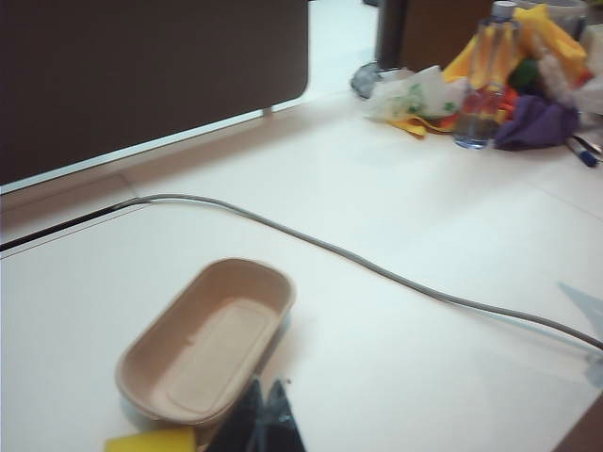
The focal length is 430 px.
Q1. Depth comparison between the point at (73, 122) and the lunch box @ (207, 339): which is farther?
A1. point at (73, 122)

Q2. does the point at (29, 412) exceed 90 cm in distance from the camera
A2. no

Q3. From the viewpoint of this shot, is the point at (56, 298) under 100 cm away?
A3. yes

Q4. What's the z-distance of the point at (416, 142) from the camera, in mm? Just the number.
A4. 795

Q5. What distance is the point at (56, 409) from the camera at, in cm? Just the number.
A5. 39.2

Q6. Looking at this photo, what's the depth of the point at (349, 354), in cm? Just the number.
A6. 44.3

